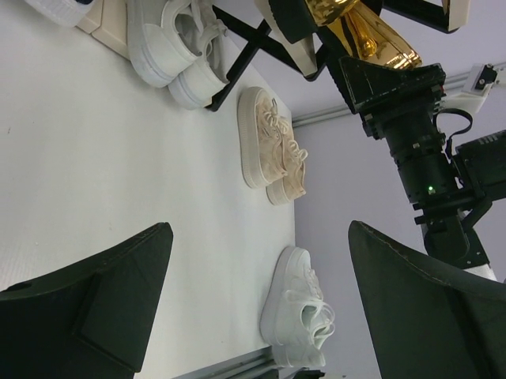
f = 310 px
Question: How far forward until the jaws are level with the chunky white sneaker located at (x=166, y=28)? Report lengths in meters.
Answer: 0.330

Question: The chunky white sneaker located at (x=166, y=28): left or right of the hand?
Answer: left

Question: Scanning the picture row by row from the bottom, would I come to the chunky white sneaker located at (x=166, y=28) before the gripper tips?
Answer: no

